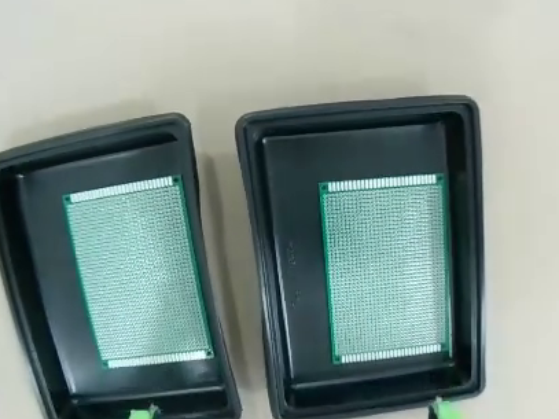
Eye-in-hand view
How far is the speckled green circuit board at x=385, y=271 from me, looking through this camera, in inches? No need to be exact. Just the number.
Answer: 12
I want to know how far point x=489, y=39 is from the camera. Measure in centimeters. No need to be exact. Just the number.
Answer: 29
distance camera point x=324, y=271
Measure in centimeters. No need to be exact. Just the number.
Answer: 31
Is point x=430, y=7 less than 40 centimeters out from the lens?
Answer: Yes.
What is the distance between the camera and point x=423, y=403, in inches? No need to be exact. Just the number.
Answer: 11
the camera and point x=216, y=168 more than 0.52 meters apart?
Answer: No.
